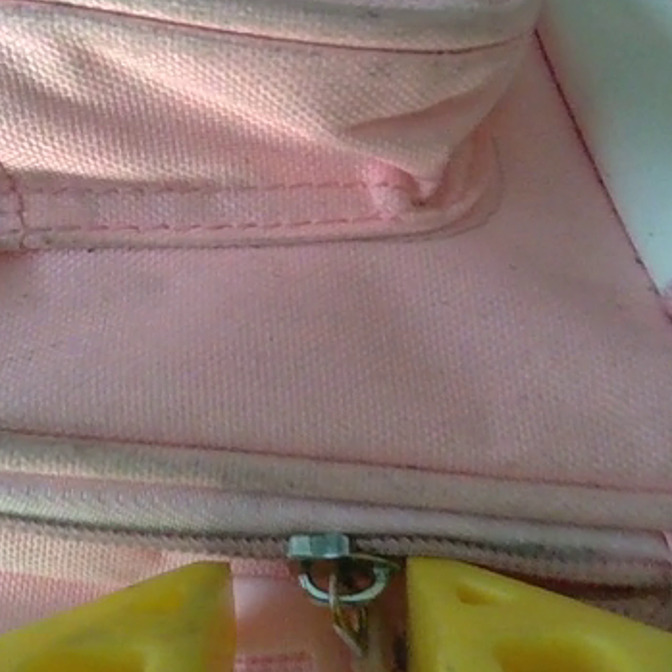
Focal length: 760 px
Q1. The bag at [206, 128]: still ahead of the fingertips after they advance 1.5 centimeters in the direction they face? True or false?
A1. true

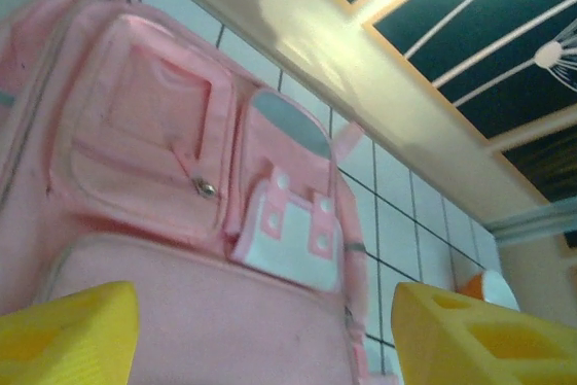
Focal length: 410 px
Q2. The large pale pink fabric backpack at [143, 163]: still ahead of the fingertips after they advance 7 centimeters in the direction they face? True or false?
A2. true

